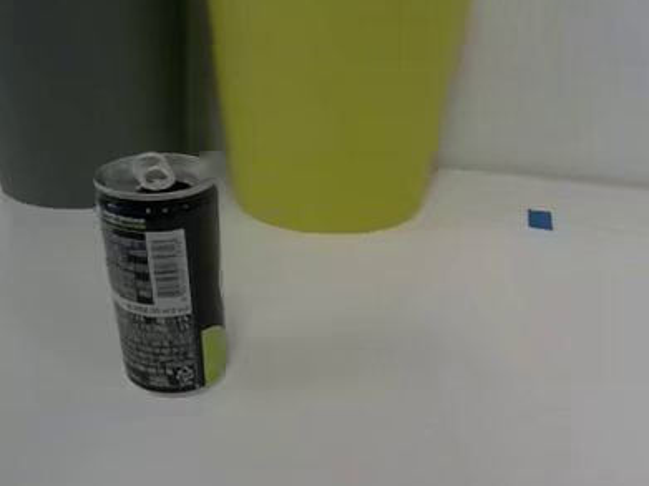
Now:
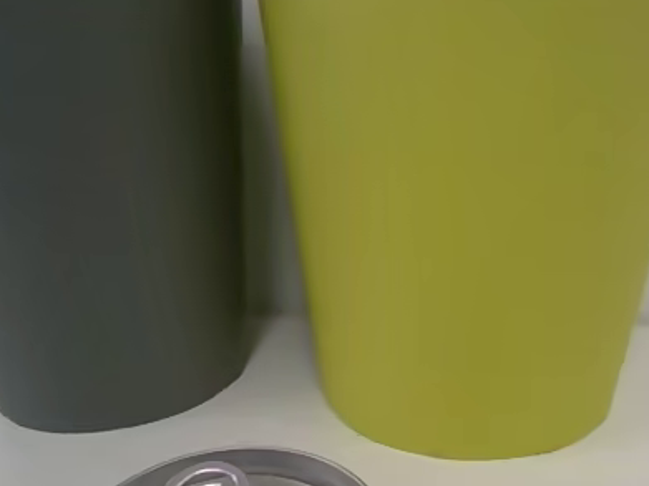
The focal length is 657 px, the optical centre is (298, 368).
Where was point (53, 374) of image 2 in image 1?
[49, 164]
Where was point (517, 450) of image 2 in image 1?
[348, 228]
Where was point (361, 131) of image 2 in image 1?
[251, 10]
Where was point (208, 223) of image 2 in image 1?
[158, 65]
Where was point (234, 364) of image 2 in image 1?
hidden
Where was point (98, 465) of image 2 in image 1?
[80, 225]
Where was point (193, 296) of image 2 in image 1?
[146, 117]
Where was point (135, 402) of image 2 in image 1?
hidden
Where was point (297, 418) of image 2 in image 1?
hidden
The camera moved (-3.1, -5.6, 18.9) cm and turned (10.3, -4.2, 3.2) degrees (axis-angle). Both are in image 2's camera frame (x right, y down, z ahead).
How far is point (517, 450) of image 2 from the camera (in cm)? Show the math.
In image 1: (348, 228)
Lens distortion: small
With the camera's turn undone = (348, 228) rotated by (-10.3, 4.2, -3.2) degrees = (391, 344)
Shift in x = 391 - 517 = -126 px
Pixels from centre = 391 - 298 = 93 px
Depth = (focal length * move right - pixels from centre * move ahead) / shift = (657 * (-3.1) - 93 * 18.9) / (-126) = (-2036.7 - 1757.7) / (-126) = -3794.4 / (-126) = 30.1 cm
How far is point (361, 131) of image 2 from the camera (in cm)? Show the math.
In image 1: (251, 10)
Lens distortion: small
With the camera's turn undone = (251, 10) rotated by (-10.3, 4.2, -3.2) degrees = (286, 153)
Shift in x = 286 - 361 = -75 px
Pixels from centre = 286 - 298 = -12 px
Depth = (focal length * move right - pixels from centre * move ahead) / shift = (657 * (-3.1) - (-12) * 18.9) / (-75) = (-2036.7 - (-226.8)) / (-75) = -1809.9 / (-75) = 24.1 cm
